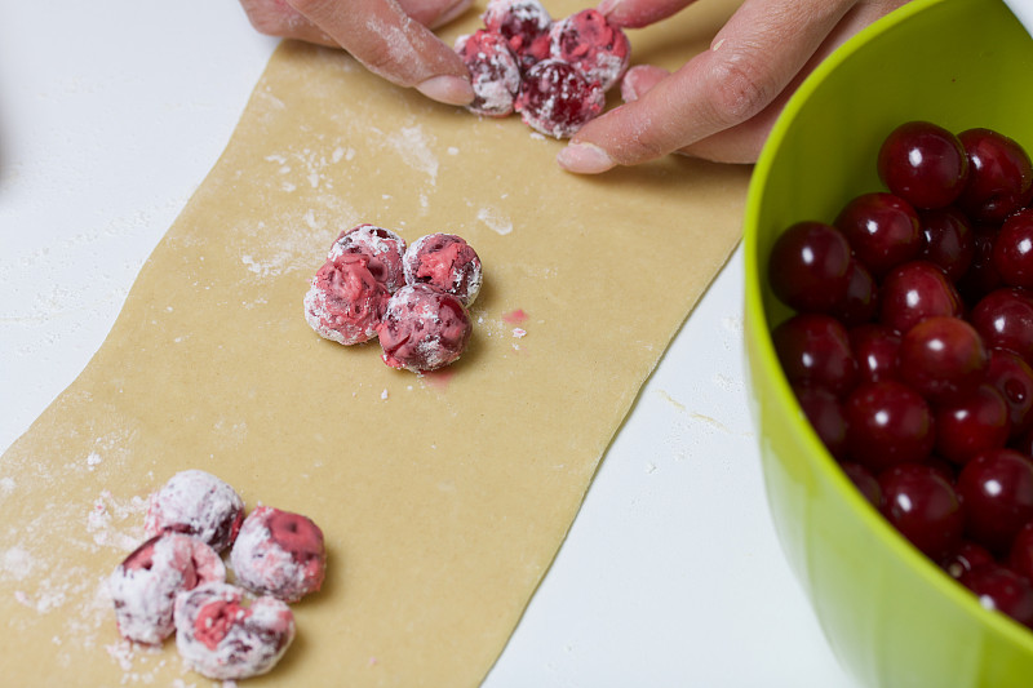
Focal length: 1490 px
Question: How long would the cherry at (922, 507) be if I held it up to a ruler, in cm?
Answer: 1.7 cm

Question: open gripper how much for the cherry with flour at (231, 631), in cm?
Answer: 1.8 cm

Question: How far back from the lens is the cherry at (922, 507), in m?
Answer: 0.251 m

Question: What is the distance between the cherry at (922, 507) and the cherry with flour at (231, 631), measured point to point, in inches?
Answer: 5.2 in

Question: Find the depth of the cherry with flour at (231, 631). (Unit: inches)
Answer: 11.3 in

